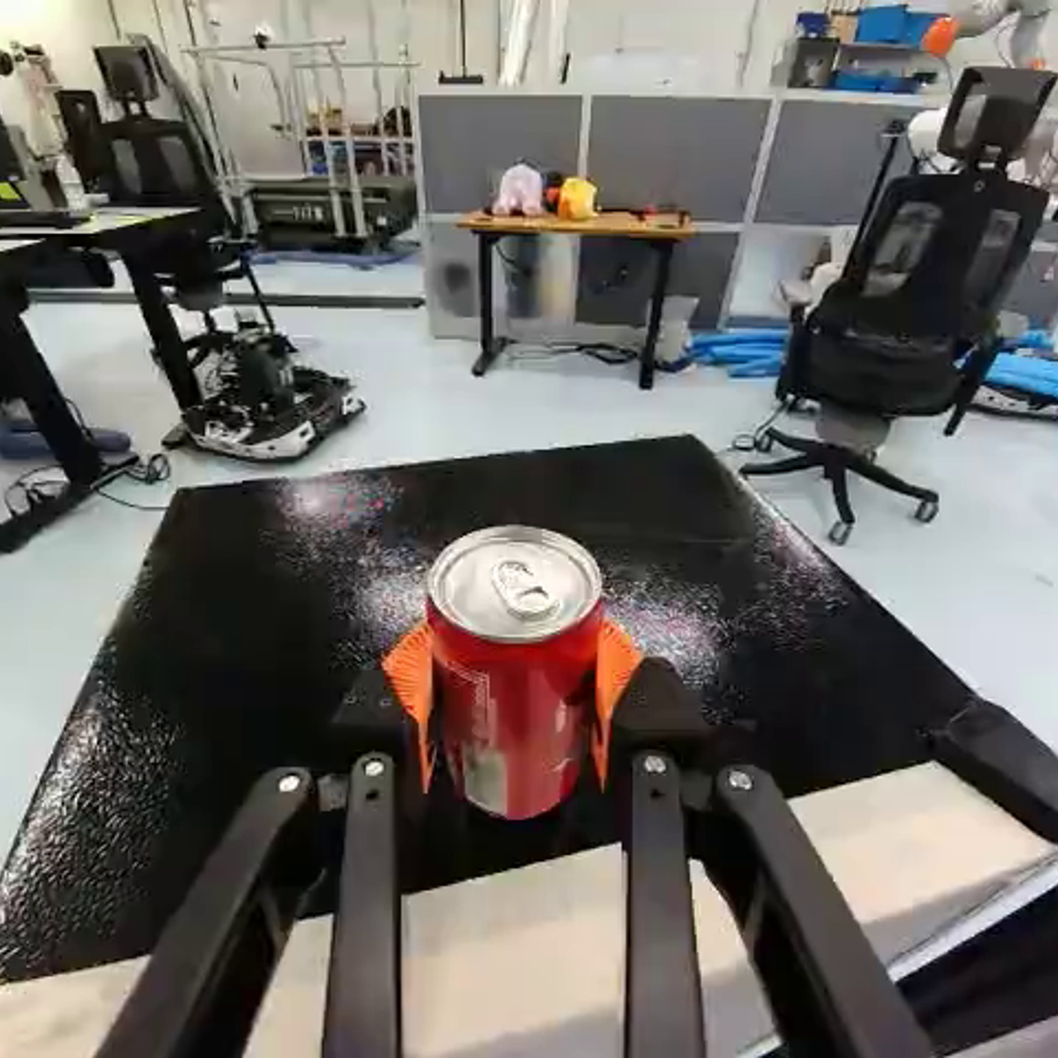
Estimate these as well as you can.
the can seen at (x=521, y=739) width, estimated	4.9 cm.
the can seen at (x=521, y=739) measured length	11.0 cm.
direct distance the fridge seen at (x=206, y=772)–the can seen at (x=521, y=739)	16.3 cm.
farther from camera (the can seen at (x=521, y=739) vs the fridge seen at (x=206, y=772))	The fridge.
